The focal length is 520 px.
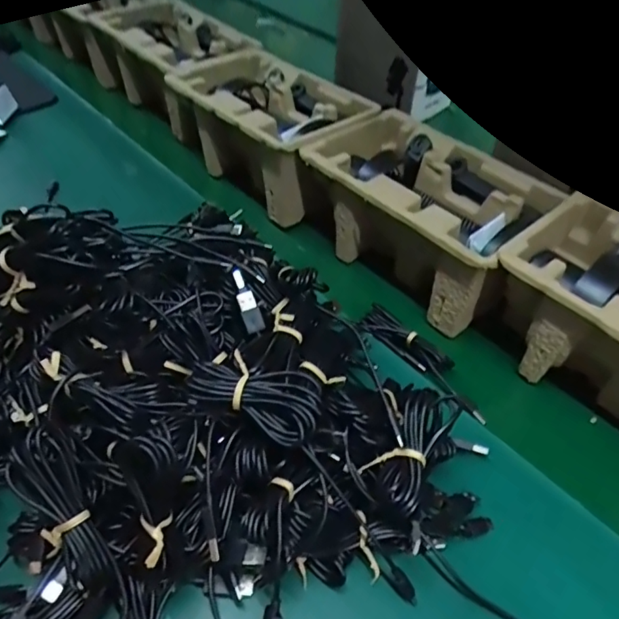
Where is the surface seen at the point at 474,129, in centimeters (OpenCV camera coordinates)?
(26.7, -29.1, 84.5)

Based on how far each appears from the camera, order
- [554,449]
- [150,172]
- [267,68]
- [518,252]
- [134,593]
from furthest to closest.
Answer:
[150,172] → [267,68] → [554,449] → [518,252] → [134,593]

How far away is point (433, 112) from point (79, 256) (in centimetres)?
62.7

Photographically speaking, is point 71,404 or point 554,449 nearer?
point 71,404

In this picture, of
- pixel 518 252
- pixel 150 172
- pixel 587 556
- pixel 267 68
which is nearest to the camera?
pixel 587 556

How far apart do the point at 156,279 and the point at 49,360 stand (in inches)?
4.43

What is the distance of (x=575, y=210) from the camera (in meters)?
0.46

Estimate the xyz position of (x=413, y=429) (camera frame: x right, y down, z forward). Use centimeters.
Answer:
(6.8, 7.8, 34.2)

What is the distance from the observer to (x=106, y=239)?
38.2cm

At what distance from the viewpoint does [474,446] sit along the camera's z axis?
39.0cm

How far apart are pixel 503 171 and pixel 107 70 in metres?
0.65

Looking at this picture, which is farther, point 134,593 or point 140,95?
point 140,95

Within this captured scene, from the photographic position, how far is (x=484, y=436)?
405 mm

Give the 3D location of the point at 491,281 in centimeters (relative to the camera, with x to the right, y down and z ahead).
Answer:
(16.2, -2.5, 46.7)

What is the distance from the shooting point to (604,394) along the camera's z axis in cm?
43.9

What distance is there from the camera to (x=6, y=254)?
357mm

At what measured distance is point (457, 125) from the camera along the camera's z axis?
842mm

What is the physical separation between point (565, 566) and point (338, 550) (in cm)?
15.4

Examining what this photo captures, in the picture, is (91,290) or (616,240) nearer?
(91,290)

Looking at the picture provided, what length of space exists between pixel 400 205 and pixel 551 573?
0.974ft

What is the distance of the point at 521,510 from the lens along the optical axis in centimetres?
37.2

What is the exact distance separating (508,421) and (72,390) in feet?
1.19

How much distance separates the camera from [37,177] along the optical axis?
2.593 ft
